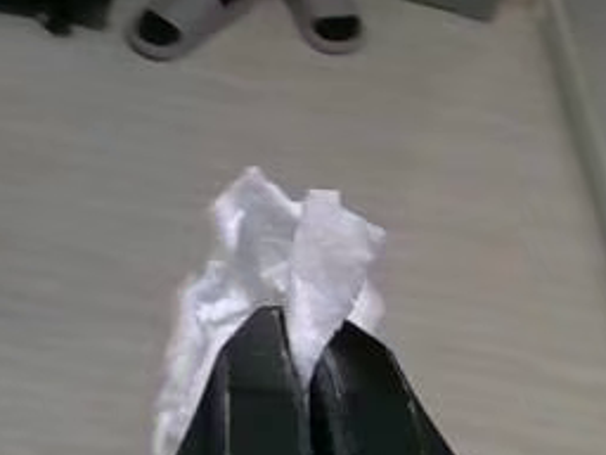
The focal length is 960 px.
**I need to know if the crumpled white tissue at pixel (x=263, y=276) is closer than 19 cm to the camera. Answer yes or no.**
yes

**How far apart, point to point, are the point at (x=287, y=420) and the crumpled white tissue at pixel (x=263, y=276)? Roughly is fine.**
3 cm

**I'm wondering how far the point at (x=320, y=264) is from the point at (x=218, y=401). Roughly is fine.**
2 cm

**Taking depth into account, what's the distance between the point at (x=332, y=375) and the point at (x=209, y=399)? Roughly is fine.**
1 cm

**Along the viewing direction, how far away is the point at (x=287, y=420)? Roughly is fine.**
8 cm

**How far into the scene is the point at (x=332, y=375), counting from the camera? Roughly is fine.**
9 cm

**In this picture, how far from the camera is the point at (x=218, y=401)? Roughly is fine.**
8 cm

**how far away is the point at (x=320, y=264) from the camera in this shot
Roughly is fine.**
10 cm

